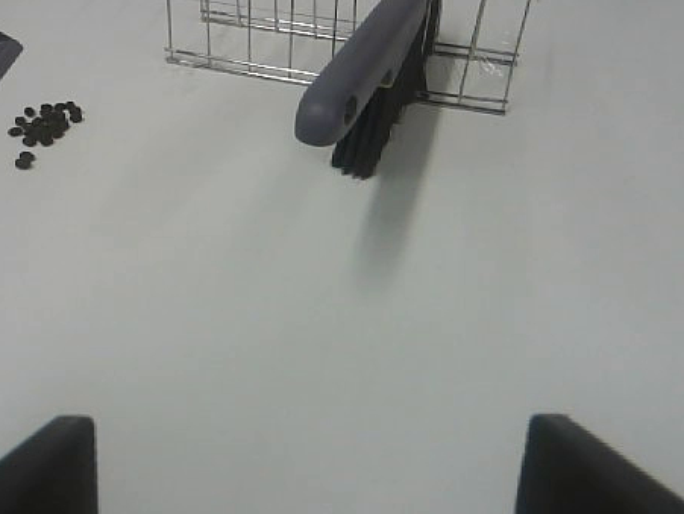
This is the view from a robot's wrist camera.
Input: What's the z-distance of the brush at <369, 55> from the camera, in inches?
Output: 18.3 inches
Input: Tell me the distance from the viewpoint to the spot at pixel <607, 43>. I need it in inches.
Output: 28.8 inches
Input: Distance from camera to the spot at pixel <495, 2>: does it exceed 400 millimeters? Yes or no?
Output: Yes
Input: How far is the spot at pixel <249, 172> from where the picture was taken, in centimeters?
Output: 57.8 centimeters
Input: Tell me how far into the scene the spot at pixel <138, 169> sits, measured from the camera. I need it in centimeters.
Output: 57.3 centimeters
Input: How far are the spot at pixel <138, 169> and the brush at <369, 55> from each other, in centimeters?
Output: 21.1 centimeters
